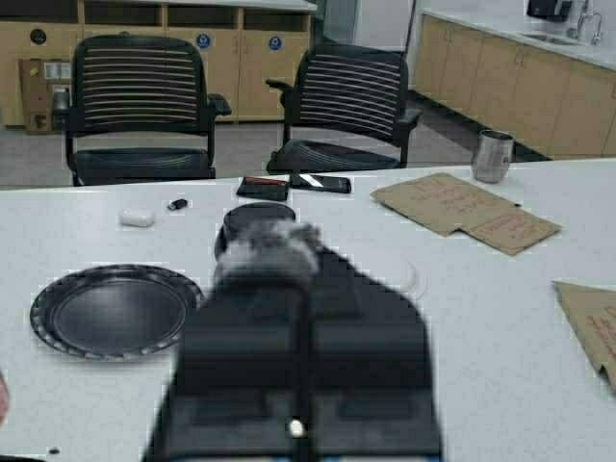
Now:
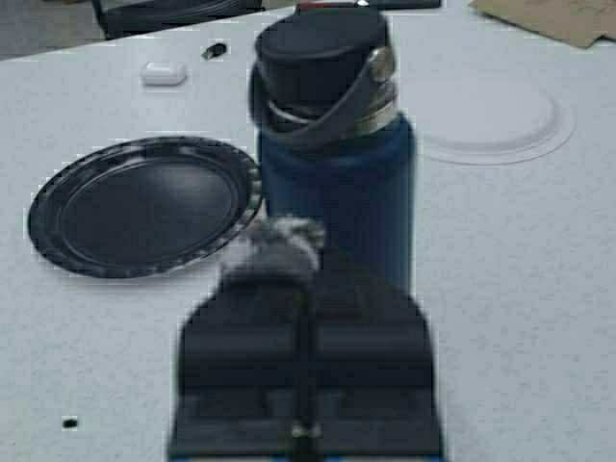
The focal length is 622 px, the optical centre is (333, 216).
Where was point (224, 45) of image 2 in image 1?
[186, 201]
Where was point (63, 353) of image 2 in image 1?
[53, 404]
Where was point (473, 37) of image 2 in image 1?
[369, 218]
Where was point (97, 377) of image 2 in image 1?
[78, 421]
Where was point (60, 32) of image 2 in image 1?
[15, 157]
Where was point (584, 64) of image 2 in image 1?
[443, 247]
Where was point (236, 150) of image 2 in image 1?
[187, 280]
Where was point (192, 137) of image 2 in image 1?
[156, 267]
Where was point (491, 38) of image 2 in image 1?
[382, 220]
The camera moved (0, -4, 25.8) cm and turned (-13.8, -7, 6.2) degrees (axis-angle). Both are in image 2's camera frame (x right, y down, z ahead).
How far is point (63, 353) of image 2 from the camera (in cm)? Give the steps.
In image 1: (53, 404)
Lens distortion: small
Corrected for the turn = (53, 404) rotated by (13.8, 7, -6.2) degrees = (162, 267)
Parallax in x = 162 - 63 = 99 px
Pixels from centre = 162 - 333 = -171 px
Depth = (focal length * move right - pixels from centre * move ahead) / parallax = (622 * 0 - (-171) * 25.8) / 99 = (0 - (-4411.8)) / 99 = 4411.8 / 99 = 44.6 cm
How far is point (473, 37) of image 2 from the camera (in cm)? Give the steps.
In image 1: (369, 218)
Lens distortion: small
Corrected for the turn = (369, 218) rotated by (13.8, 7, -6.2) degrees = (440, 56)
Parallax in x = 440 - 473 = -33 px
Pixels from centre = 440 - 333 = 107 px
Depth = (focal length * move right - pixels from centre * move ahead) / parallax = (622 * 0 - 107 * 25.8) / (-33) = (0 - 2760.6) / (-33) = -2760.6 / (-33) = 83.7 cm
